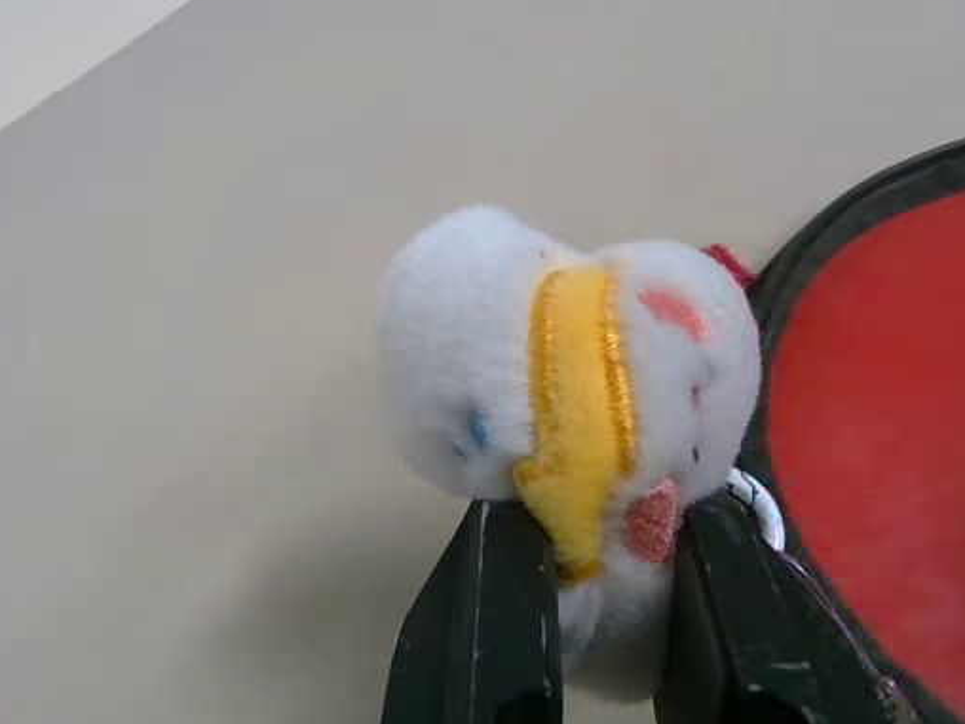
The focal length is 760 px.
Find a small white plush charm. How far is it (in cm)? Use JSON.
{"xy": [567, 398], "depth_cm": 7.3}
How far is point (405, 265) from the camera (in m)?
0.08
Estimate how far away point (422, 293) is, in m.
0.08
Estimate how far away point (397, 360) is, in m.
0.08
